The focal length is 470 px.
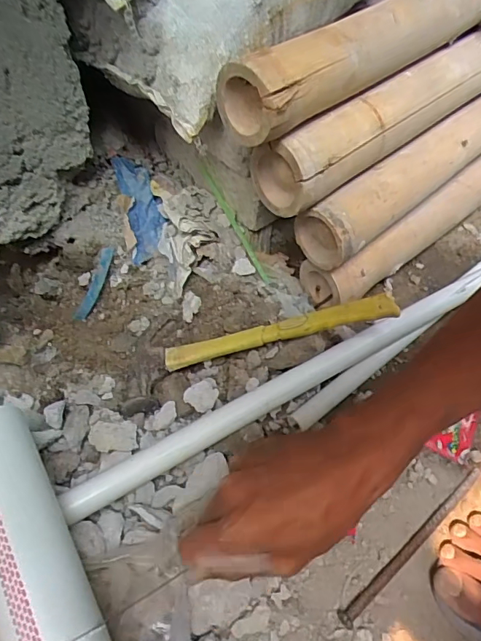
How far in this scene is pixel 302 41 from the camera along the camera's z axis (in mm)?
406

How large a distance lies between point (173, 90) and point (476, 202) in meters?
0.448

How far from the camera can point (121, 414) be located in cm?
45.4

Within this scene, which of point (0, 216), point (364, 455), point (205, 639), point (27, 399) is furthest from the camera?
point (0, 216)

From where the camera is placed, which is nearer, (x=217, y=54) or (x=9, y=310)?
(x=217, y=54)

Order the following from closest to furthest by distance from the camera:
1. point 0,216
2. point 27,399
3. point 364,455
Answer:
1. point 364,455
2. point 27,399
3. point 0,216

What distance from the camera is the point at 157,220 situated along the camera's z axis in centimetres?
58.2

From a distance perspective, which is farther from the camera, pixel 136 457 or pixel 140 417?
pixel 140 417

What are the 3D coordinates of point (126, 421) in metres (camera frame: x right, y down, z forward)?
(-0.107, 0.095, 0.444)

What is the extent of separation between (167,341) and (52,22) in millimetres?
319

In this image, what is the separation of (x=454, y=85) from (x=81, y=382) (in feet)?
1.717

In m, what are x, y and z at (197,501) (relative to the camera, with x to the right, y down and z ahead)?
(-0.038, 0.157, 0.410)

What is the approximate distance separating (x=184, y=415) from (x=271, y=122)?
27.9 cm

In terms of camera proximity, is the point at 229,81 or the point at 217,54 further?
the point at 217,54

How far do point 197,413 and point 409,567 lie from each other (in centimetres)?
23.3

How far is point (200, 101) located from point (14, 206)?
0.231 m

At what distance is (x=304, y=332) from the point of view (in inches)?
18.08

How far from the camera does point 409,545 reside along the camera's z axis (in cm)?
41.8

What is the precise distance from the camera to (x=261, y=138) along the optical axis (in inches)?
15.43

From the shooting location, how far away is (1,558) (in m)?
0.299

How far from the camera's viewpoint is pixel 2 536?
0.305 metres

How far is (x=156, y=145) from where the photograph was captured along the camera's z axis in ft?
2.117

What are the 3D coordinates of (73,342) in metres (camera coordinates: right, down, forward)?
(-0.186, 0.025, 0.524)
